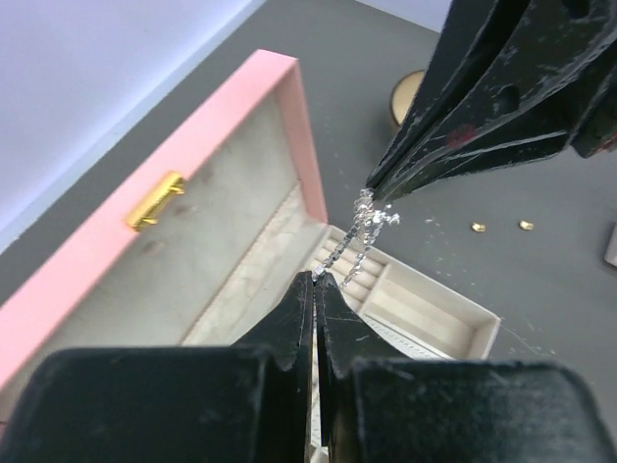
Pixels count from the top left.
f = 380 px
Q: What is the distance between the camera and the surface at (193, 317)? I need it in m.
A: 0.265 metres.
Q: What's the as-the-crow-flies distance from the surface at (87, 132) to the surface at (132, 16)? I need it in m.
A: 0.155 metres.
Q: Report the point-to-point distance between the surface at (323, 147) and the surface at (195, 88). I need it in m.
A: 0.205 metres.
